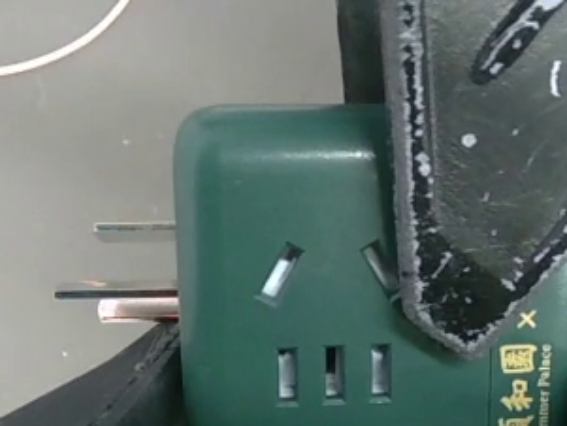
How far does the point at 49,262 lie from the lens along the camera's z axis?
0.349 meters

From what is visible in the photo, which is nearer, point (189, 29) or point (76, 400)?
point (76, 400)

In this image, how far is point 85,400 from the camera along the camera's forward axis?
0.321ft

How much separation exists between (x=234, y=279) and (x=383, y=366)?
0.024 meters

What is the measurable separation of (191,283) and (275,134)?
0.023m

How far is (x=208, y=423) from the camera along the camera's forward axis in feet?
0.341

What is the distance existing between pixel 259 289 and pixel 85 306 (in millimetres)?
261

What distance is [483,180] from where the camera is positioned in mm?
89

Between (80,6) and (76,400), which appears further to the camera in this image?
(80,6)

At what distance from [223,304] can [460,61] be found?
0.045 m

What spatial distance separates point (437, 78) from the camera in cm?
8.5

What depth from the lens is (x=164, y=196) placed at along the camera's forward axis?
0.352 m

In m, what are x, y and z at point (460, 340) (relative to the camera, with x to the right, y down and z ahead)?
(0.024, 0.017, 0.096)

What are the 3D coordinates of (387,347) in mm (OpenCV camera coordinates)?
(14, 19, 101)

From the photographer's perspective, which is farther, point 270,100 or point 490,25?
point 270,100

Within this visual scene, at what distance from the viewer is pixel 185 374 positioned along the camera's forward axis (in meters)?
0.106

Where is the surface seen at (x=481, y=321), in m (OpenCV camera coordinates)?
(0.026, 0.014, 0.095)

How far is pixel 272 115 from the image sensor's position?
10.4 cm

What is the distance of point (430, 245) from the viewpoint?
91 mm

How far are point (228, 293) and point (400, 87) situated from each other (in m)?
0.036
